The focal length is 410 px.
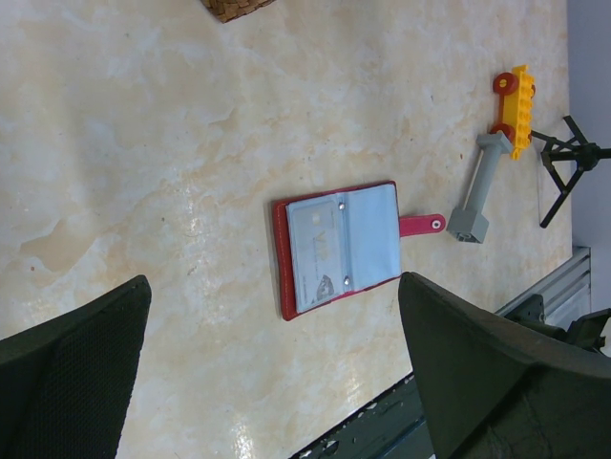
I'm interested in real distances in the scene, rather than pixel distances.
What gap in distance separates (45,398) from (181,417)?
0.26m

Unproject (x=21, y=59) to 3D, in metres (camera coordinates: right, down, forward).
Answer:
(-0.165, -0.099, 0.226)

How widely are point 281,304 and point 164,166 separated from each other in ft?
0.50

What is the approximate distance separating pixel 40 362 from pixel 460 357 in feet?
0.30

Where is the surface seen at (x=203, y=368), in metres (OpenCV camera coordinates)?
(-0.080, 0.109, 0.317)

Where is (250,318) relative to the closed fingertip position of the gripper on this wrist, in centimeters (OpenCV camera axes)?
(-3.6, 5.5, 19.2)

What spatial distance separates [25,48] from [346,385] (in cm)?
38.5

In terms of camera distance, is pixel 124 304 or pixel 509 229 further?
pixel 509 229

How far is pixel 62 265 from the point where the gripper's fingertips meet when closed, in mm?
174

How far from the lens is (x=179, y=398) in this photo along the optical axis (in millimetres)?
305

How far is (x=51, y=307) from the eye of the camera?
0.25 meters

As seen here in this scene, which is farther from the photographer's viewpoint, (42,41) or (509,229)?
(509,229)

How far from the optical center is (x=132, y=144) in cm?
27.0

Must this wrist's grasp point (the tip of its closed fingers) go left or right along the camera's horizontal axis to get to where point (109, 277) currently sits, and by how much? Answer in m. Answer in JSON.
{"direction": "left", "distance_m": 0.121}

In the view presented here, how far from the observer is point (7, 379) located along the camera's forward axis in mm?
66

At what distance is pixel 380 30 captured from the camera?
1.356ft

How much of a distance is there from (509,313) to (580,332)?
90 millimetres

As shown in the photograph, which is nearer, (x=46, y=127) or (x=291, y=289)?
(x=46, y=127)

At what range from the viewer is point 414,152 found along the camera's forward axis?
461 millimetres

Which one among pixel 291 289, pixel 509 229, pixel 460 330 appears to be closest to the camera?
pixel 460 330

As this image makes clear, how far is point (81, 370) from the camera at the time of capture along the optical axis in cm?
9.1

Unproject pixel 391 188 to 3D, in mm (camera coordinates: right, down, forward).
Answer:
(86, -41, 426)

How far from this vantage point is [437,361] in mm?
115

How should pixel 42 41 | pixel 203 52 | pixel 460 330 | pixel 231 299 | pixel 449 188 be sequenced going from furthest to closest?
1. pixel 449 188
2. pixel 231 299
3. pixel 203 52
4. pixel 42 41
5. pixel 460 330

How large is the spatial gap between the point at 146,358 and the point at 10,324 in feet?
0.30

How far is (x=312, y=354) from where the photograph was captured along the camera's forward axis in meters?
0.39

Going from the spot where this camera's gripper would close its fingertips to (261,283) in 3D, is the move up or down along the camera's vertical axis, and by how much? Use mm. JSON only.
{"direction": "down", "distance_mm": 26}
